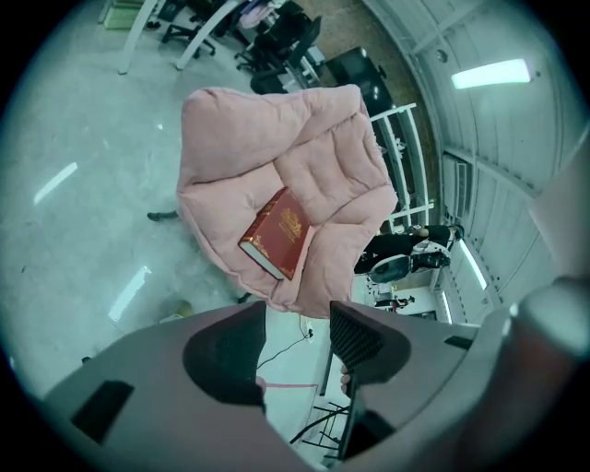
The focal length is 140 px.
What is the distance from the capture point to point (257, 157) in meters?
0.294

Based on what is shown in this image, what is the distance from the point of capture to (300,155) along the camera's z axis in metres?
0.516

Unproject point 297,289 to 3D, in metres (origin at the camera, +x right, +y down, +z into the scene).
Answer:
(0.000, 0.173, 0.416)

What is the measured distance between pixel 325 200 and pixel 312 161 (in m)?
0.180

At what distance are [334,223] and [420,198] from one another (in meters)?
3.071

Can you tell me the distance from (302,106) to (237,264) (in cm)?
49.2

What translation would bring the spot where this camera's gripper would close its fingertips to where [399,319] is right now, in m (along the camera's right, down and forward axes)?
(0.044, -0.010, -0.055)

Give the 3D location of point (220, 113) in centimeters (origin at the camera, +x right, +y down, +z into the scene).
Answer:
(-11.3, -17.8, 15.3)

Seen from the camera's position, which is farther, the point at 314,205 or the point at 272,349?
the point at 272,349

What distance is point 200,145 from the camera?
0.170 m

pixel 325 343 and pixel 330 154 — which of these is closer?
pixel 330 154

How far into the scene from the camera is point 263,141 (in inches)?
10.49

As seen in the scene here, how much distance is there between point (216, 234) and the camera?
0.273 metres

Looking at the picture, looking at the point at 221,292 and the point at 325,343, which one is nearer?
the point at 221,292

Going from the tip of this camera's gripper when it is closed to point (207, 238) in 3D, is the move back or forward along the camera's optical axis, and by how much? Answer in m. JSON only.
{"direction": "forward", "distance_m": 0.155}

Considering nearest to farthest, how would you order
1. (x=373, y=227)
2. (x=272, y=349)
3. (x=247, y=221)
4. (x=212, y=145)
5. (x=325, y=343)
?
(x=212, y=145), (x=247, y=221), (x=373, y=227), (x=272, y=349), (x=325, y=343)

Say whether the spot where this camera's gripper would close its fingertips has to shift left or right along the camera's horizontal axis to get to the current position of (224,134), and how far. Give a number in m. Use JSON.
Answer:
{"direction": "left", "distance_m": 0.124}

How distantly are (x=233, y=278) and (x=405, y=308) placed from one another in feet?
19.217

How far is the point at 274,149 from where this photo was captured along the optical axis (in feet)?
1.111

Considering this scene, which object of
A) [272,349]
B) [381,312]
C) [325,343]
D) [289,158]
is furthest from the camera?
[325,343]

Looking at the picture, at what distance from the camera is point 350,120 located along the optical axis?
485 mm

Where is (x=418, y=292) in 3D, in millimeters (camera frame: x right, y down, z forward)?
(4382, 2151, 3904)

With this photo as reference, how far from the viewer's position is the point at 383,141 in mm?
2076

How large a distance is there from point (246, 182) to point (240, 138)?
0.152m

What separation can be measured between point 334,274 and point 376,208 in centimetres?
40.7

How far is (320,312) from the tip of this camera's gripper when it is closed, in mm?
319

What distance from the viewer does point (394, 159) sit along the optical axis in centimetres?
209.4
